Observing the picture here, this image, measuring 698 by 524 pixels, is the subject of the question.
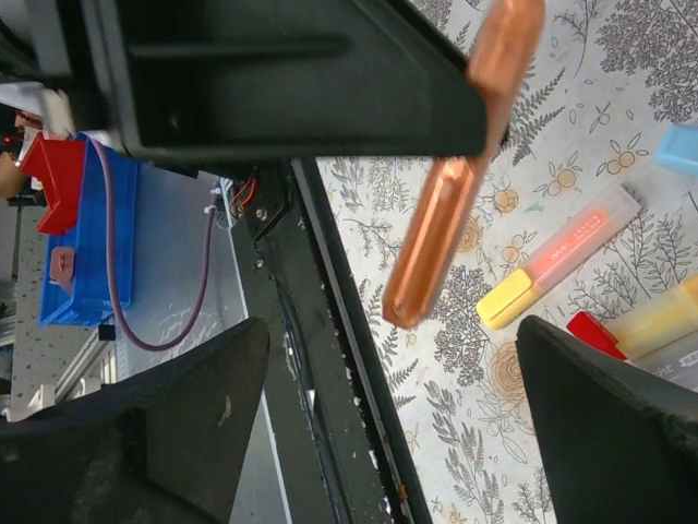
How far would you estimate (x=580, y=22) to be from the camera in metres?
0.300

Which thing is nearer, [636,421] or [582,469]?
[636,421]

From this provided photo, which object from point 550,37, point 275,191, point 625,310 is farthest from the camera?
point 275,191

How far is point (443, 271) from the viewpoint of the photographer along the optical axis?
0.116 m

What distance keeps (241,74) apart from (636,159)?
0.244 meters

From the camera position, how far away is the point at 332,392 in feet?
1.377

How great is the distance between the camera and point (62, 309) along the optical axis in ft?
2.590

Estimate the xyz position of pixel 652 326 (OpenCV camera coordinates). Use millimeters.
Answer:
(156, 33, 227)

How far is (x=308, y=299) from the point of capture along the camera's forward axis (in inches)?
18.28

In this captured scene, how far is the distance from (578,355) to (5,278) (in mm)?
2624

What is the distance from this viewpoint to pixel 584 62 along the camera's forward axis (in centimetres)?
29.4

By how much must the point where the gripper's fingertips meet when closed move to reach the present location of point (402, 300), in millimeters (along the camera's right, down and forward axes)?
(0, -10, -30)

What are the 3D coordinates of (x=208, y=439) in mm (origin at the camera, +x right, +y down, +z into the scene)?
(-30, 38, 105)

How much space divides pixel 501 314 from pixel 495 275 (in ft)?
0.113

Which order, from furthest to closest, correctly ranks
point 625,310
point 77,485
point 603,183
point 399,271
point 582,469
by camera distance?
point 603,183 > point 625,310 > point 399,271 > point 582,469 > point 77,485

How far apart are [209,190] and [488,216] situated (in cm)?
44.2

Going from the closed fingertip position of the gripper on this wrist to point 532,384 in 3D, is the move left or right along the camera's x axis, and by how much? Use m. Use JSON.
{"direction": "right", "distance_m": 0.038}

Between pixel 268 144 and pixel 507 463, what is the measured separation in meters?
0.266

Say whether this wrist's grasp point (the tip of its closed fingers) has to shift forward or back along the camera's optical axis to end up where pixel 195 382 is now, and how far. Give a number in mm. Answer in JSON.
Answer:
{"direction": "back", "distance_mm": 49}

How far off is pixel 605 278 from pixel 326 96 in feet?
0.744

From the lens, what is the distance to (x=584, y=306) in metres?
0.270

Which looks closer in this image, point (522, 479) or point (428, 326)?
point (522, 479)

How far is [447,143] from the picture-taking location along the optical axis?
9.9 centimetres

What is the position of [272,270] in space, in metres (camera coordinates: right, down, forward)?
(-0.081, 0.009, 0.514)

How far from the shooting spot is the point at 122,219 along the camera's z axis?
0.836 m

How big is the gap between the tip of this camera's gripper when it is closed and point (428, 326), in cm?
21.3

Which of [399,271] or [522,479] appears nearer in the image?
[399,271]
